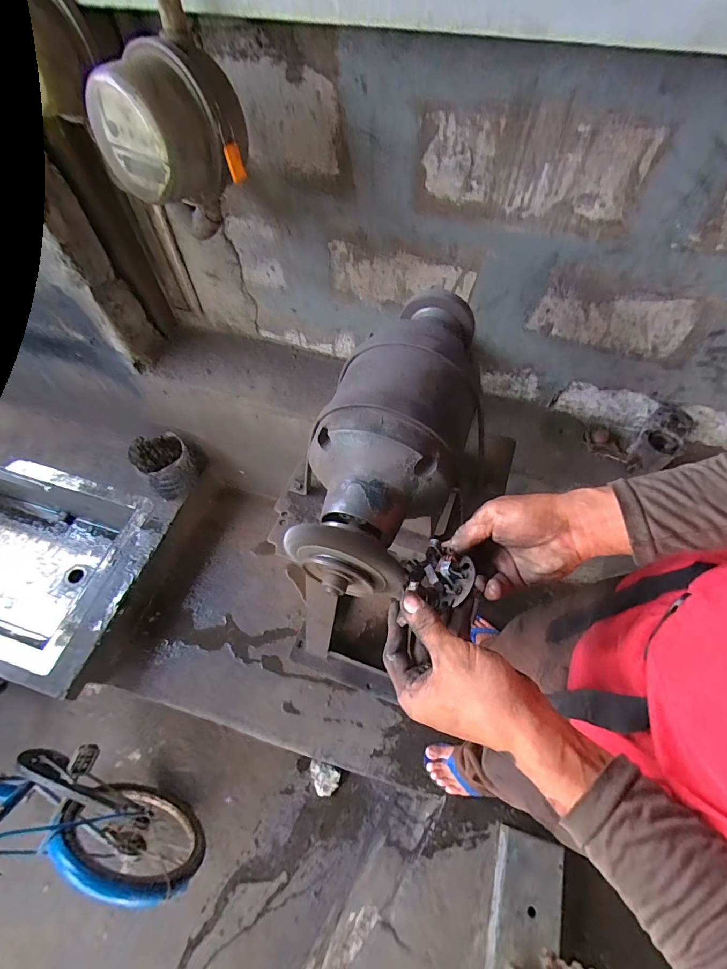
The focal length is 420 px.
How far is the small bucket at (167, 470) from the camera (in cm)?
131.1
